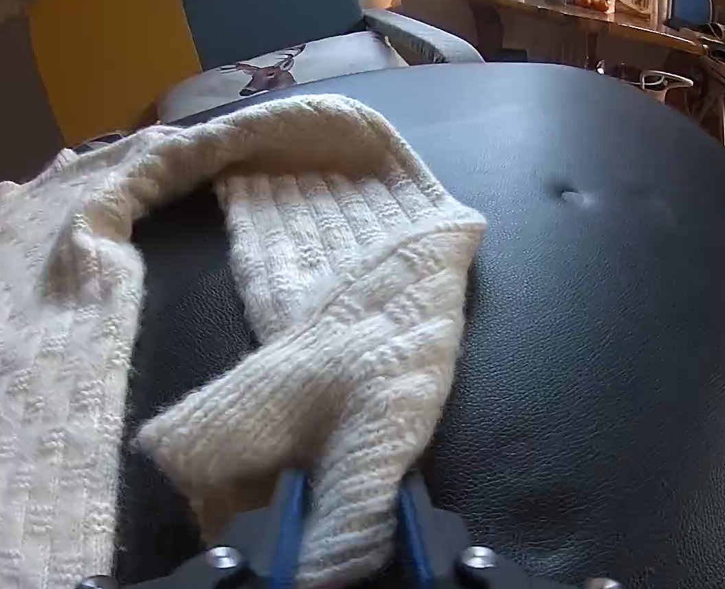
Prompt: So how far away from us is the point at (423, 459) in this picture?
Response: 5.1 in

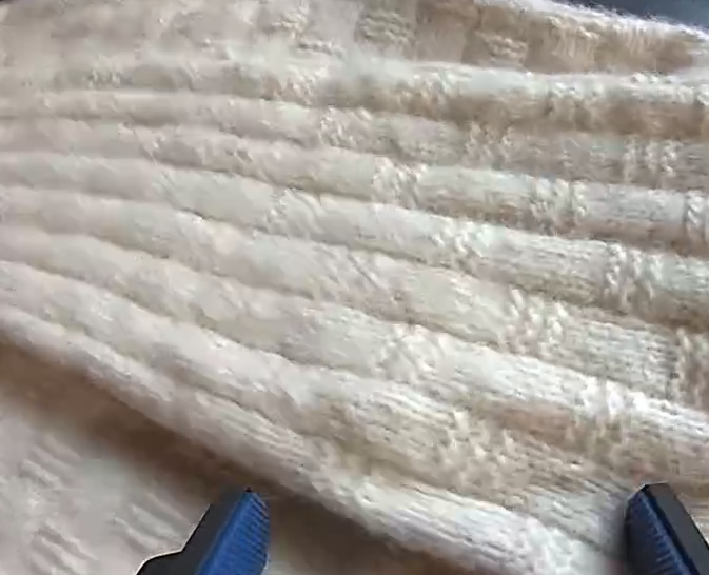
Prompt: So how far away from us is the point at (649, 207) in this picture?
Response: 5.0 in

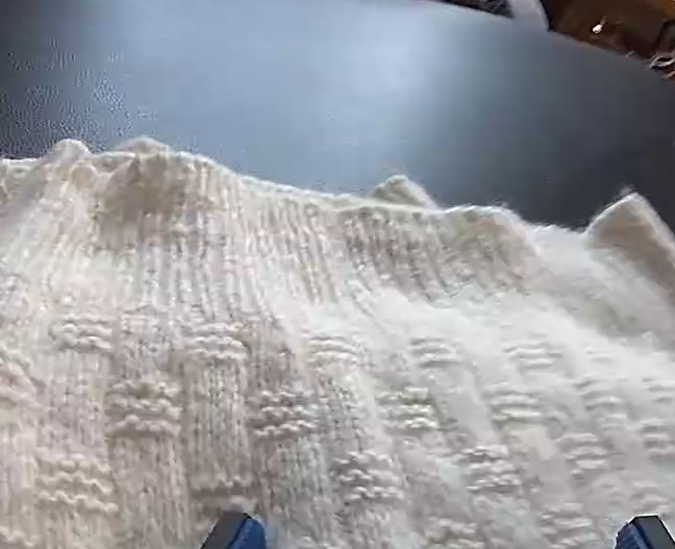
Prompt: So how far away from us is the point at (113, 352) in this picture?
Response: 6.2 in

